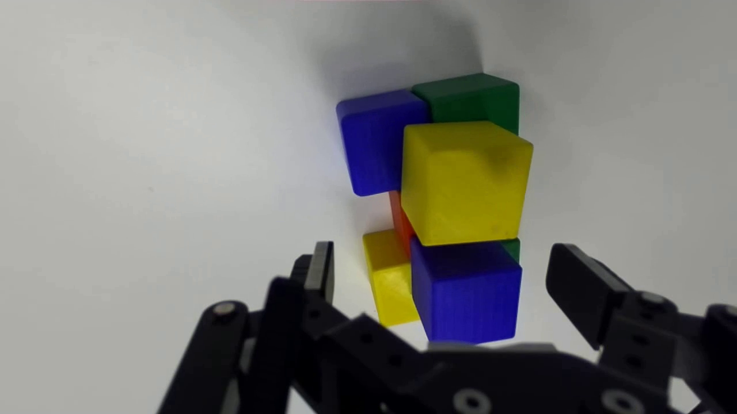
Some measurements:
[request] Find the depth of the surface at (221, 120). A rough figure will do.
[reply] 10in
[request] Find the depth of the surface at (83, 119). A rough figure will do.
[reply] 10in
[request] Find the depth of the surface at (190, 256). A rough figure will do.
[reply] 11in
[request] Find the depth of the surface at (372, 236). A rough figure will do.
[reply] 12in
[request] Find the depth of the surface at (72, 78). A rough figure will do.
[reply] 9in
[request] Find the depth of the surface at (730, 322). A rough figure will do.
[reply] 4in
